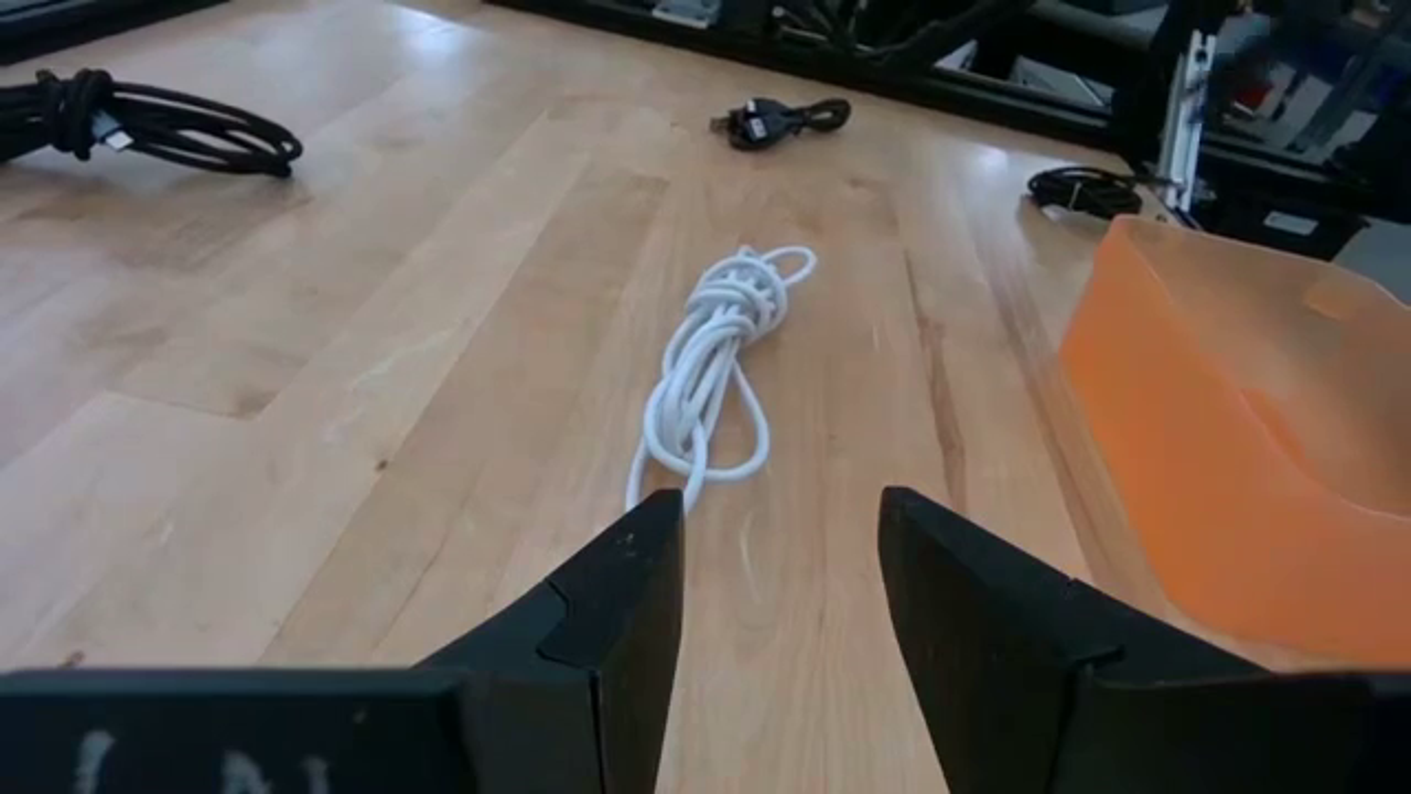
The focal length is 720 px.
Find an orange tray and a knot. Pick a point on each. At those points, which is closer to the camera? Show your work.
Orange tray: at (1286, 552), depth ≈ 20.7 cm
Knot: at (71, 98), depth ≈ 28.6 cm
Compare the depths: 20.7 < 28.6
Closer to the camera: orange tray
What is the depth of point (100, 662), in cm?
16.5
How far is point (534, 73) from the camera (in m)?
0.506
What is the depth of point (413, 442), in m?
0.232
